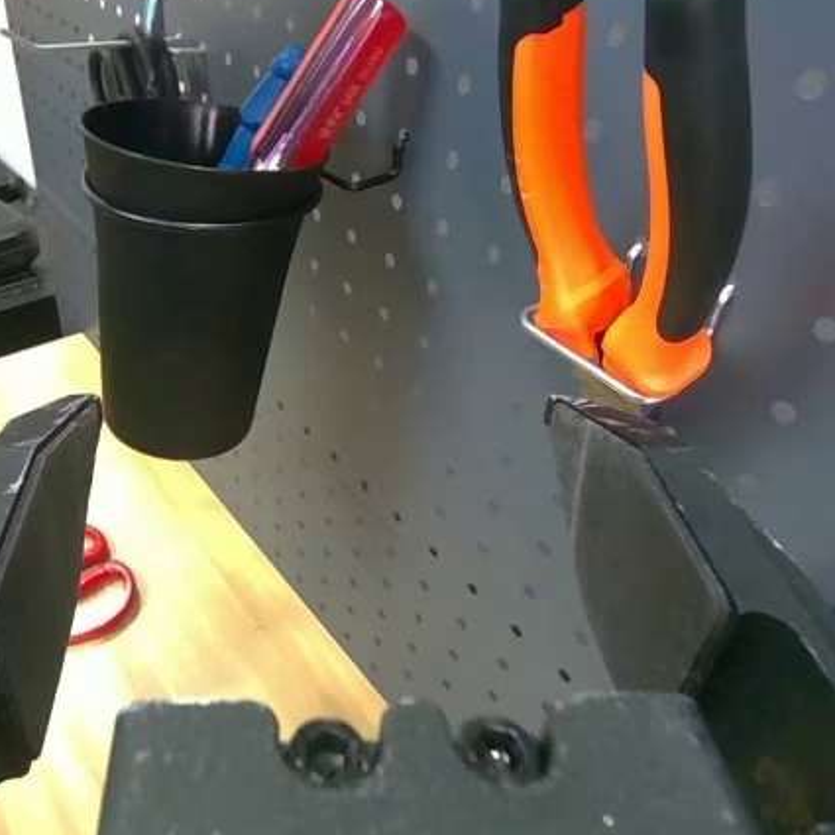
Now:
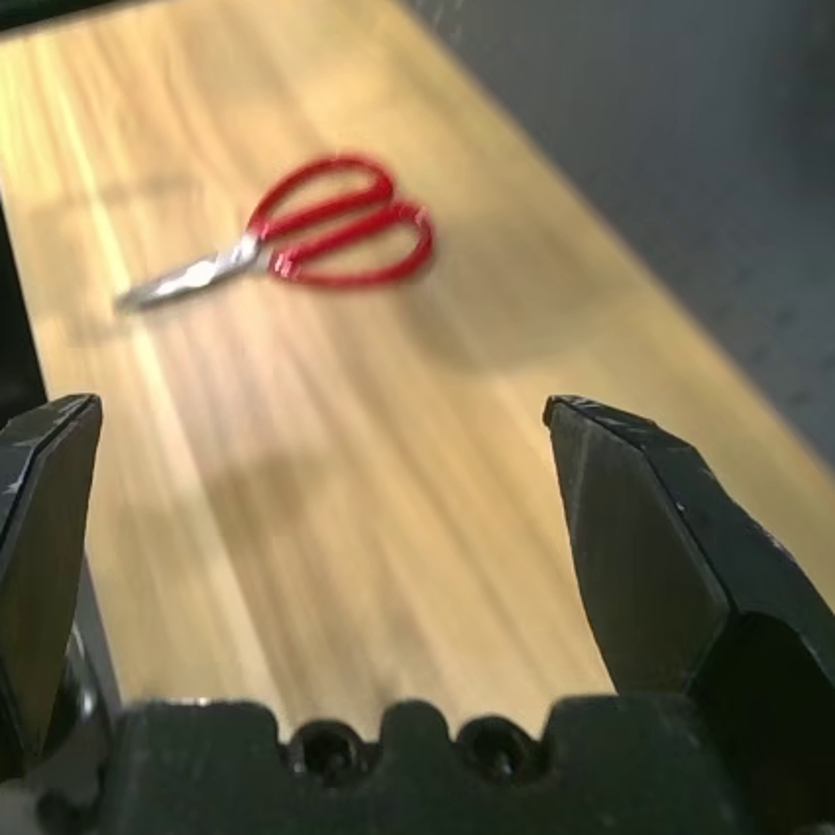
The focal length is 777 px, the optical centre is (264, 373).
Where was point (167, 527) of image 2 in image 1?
out of view
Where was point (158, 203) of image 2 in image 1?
out of view
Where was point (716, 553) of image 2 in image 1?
on the gripper
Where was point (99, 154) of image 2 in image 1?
out of view
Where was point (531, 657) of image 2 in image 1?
out of view
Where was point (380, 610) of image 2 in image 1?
out of view
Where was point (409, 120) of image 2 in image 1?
[123, 484]
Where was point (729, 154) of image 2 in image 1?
[321, 526]
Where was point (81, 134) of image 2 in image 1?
out of view
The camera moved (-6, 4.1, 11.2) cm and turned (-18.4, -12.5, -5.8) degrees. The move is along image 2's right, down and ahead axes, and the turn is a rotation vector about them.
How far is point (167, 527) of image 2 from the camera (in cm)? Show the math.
Same point in image 1: out of view, so can't triangulate
Depth ≈ 30.7 cm
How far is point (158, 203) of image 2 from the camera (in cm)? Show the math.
Same point in image 1: out of view, so can't triangulate
Depth ≈ 42.4 cm
